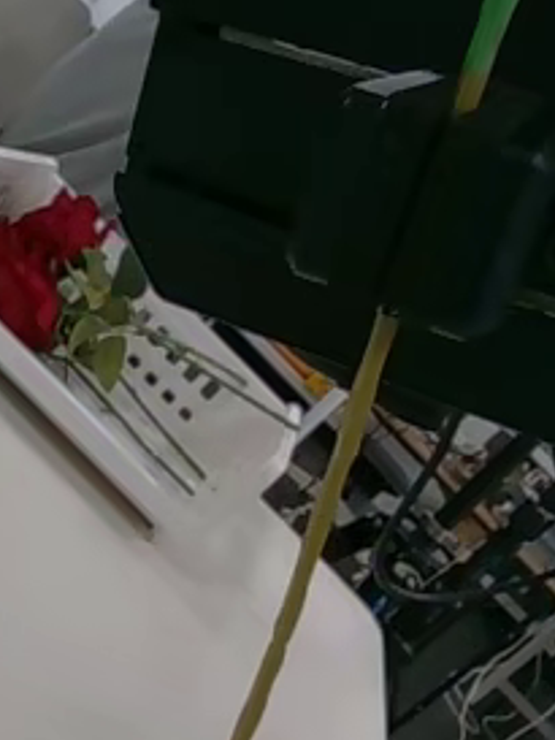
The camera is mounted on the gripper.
Looking through the camera, the surface at column 204, row 188 is about 18.1 cm away.
The vector from the surface at column 312, row 101 to the surface at column 204, row 188 has a length of 2.4 cm.
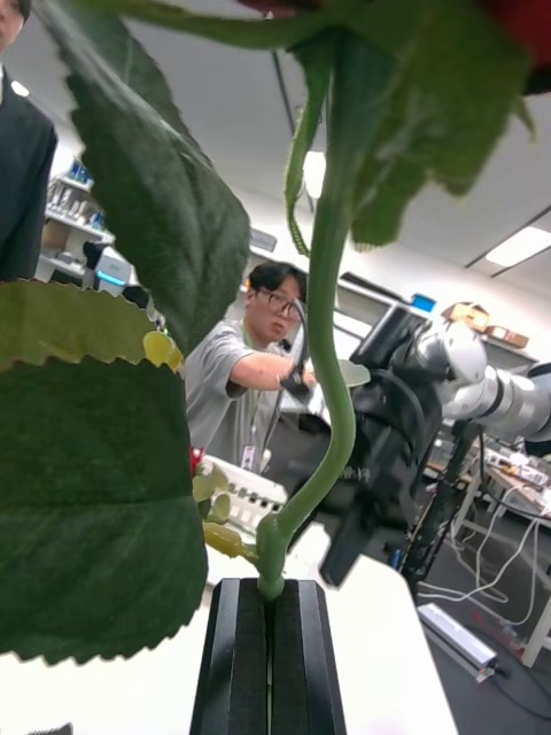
Looking through the camera, the surface at column 435, row 261 is about 587.9 cm away.
The vector from the surface at column 67, row 258 to the surface at column 509, row 213 has a length of 560.5 cm.
